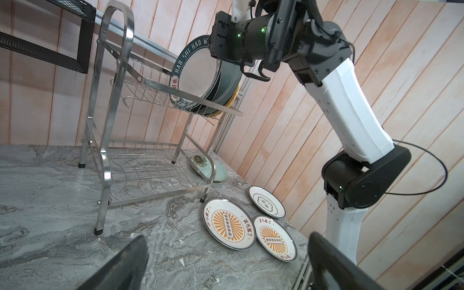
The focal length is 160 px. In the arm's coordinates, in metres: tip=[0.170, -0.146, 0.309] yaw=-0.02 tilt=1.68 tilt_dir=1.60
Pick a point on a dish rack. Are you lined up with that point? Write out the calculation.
Dish rack: at (176, 93)
Spot straight below the gripper: below the picture
Error right in the picture ≈ -0.114 m
Error up in the picture ≈ 0.252 m
Picture right, in the arm's axes = (cos(yaw), sin(yaw)) = (cos(-0.02), sin(-0.02)) = (1.000, -0.020)
Picture up, in the arm's axes = (-sin(yaw), cos(yaw)) = (0.020, 1.000)
Move = error right × picture right + error up × picture up = -0.114 × (1.000, -0.020) + 0.252 × (0.020, 1.000) = (-0.109, 0.254) m
New position = tip + move = (0.170, -0.146) + (-0.109, 0.254) = (0.061, 0.108) m
Distance to move = √((-0.109)² + 0.254²) = 0.276 m
Lined up (within 0.02 m)? 0.276 ≥ 0.02, so no
